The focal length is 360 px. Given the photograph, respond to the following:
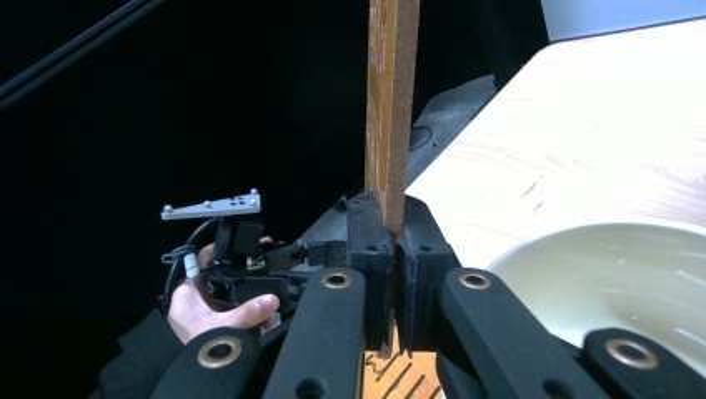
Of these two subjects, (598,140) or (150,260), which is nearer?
(598,140)

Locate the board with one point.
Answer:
[388,100]

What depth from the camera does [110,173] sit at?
1012 mm

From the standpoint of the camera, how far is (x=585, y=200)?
12.11 inches

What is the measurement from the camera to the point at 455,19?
1483 mm

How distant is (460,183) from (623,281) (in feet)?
0.848

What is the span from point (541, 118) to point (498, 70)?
48.66 inches

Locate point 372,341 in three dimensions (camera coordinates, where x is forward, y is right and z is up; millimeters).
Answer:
(84, 5, -33)

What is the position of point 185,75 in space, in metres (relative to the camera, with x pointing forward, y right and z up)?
(1.048, -0.484, 0.361)

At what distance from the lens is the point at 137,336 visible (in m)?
0.285

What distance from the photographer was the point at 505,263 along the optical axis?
0.532 feet

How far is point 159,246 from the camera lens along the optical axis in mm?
1128

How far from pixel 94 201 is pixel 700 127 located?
1238mm

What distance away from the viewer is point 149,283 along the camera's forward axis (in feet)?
3.736

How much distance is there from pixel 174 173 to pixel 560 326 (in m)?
1.135

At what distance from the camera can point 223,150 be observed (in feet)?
3.817

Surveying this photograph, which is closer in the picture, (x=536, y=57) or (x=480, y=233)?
(x=480, y=233)

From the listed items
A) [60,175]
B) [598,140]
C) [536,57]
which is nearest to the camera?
[598,140]
